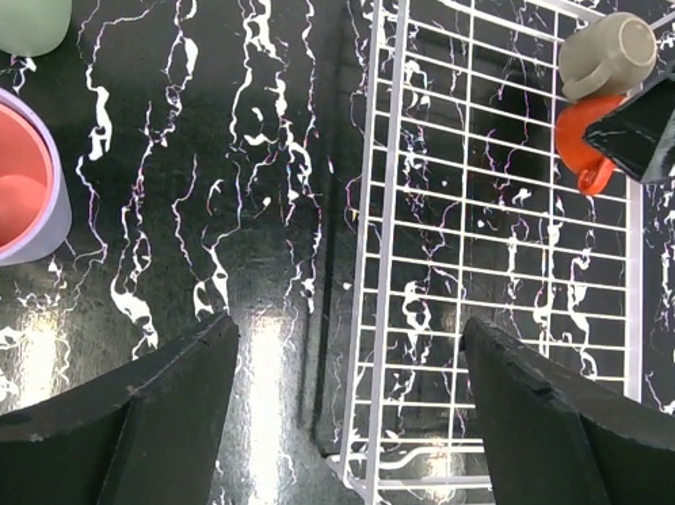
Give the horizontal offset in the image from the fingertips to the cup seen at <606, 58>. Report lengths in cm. right: 19.5
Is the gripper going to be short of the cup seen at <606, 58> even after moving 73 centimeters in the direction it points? no
